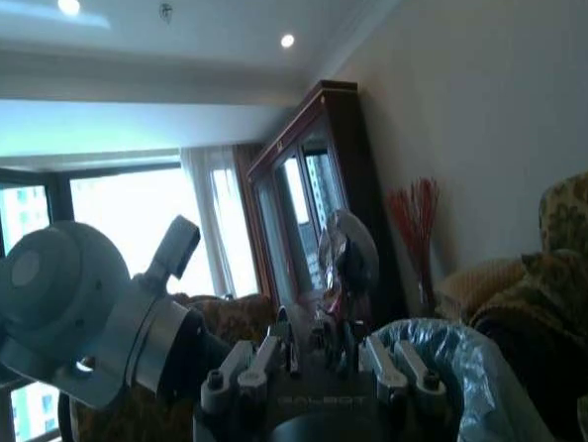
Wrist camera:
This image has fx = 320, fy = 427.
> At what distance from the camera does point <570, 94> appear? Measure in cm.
Looks like 174.6 cm.
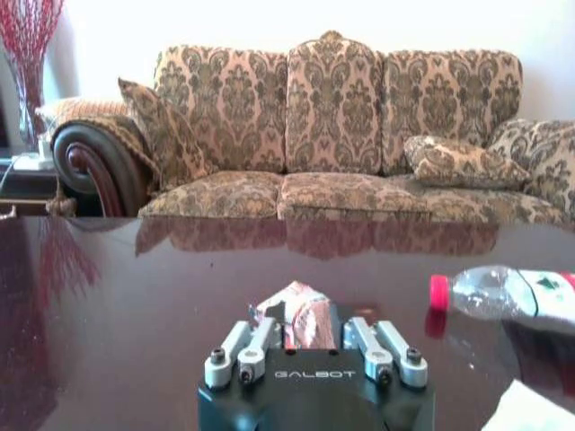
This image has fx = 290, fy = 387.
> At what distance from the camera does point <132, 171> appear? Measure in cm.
Looks like 114.5 cm.
